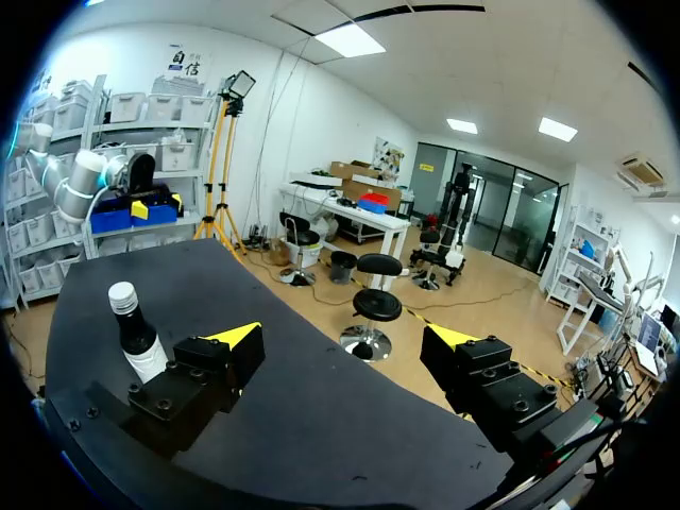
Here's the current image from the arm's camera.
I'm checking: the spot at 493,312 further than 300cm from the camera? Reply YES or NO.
NO

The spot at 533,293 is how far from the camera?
In camera coordinates, the spot at 533,293 has a depth of 271cm.

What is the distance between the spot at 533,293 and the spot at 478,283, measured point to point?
The estimated distance from the spot at 478,283 to the spot at 533,293 is 127cm.

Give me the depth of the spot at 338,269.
The spot at 338,269 appears at a camera distance of 213cm.

